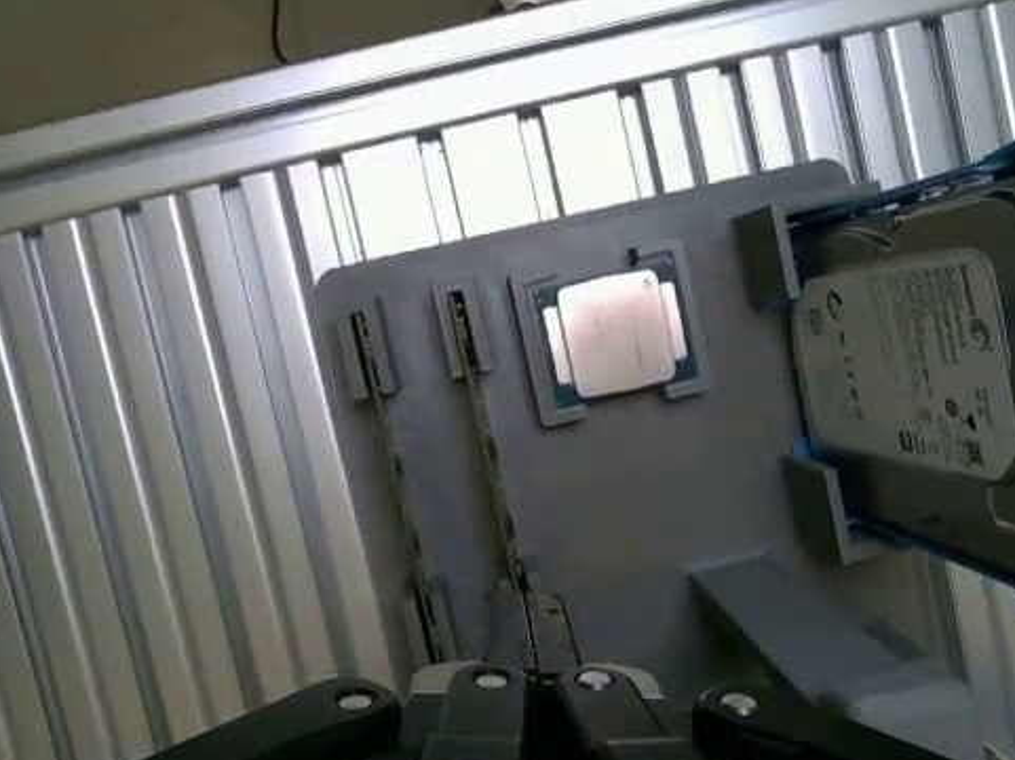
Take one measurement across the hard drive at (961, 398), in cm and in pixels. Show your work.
Actual span ≈ 9.9 cm
Edge pixels: (936, 200), (983, 566)
Span in the image = √((983 - 936)² + (566 - 200)²) = 369 px
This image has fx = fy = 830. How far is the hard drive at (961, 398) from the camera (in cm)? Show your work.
Depth = focal length · actual span / span in the image = 830 · 9.9 / 369 = 22.3 cm
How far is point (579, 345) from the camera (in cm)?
30.3
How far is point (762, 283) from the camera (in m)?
0.30
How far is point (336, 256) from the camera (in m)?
0.32
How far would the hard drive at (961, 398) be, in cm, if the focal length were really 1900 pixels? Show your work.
Depth = focal length · actual span / span in the image = 1900 · 9.9 / 369 = 51.0 cm
